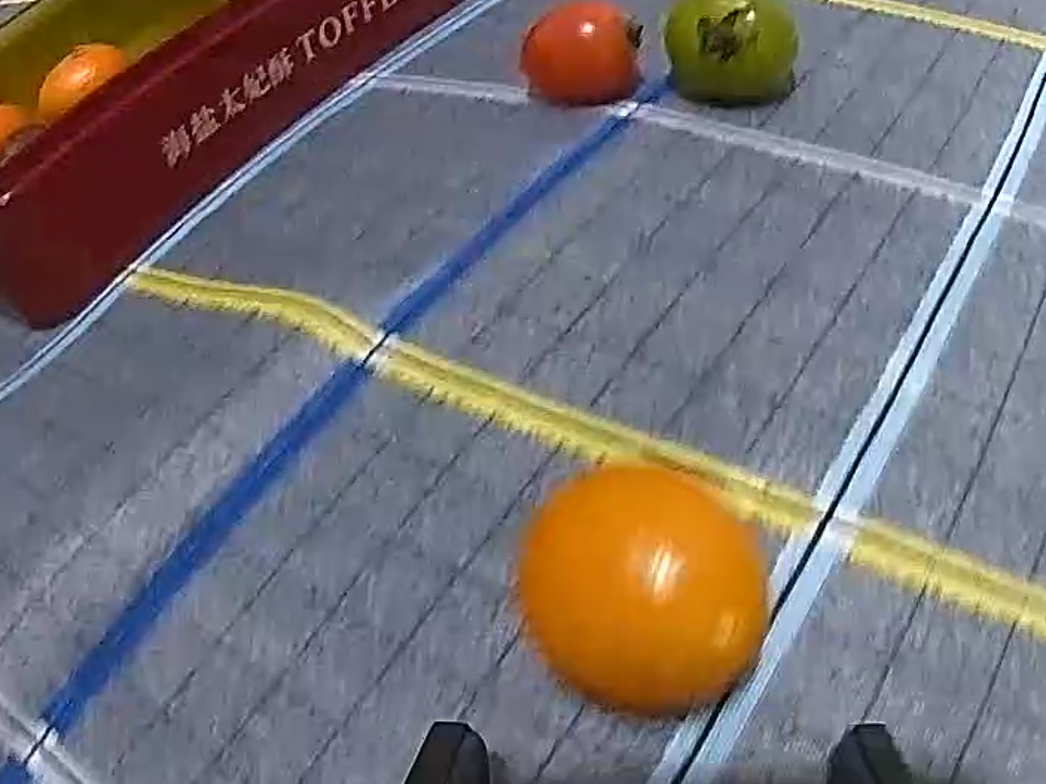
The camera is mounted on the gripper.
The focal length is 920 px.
Give the depth of the small orange at (642, 585) relative to the camera.
around 12.3 cm
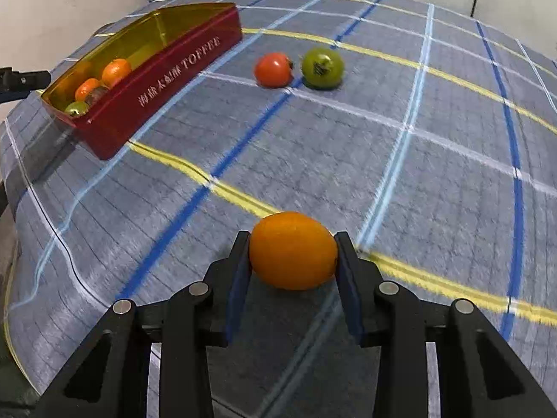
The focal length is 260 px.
Give the depth of the small orange at (292, 250) relative to the camera.
around 9.8 cm
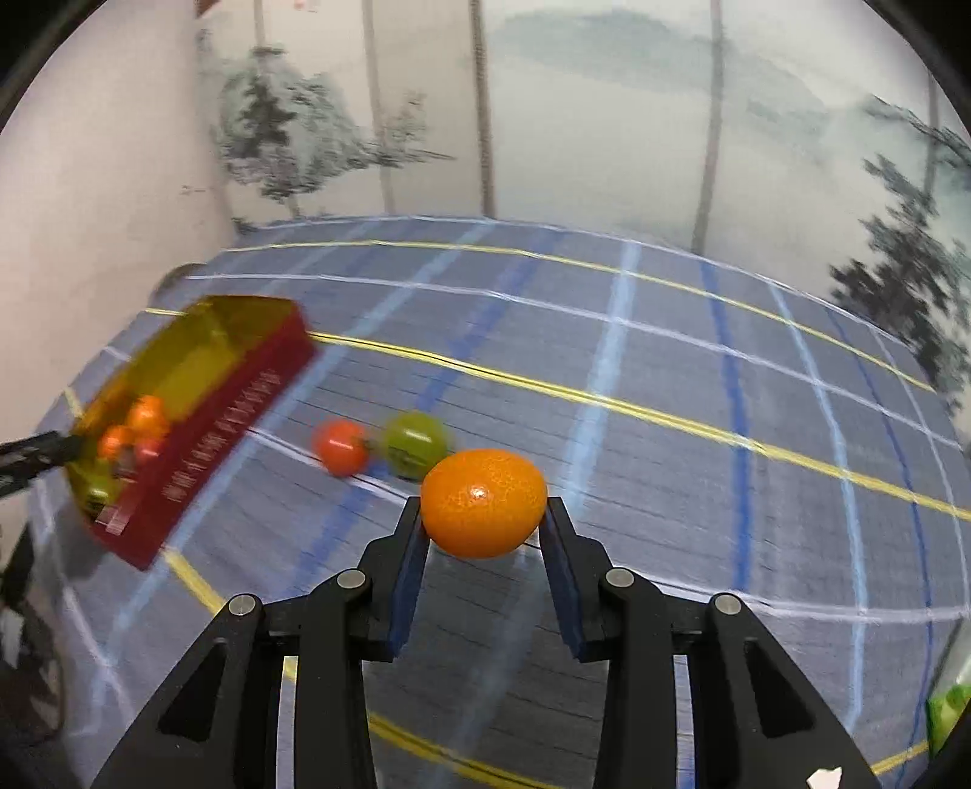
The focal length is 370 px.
Give the depth of the small orange at (483, 499) relative to the camera.
around 9.9 cm
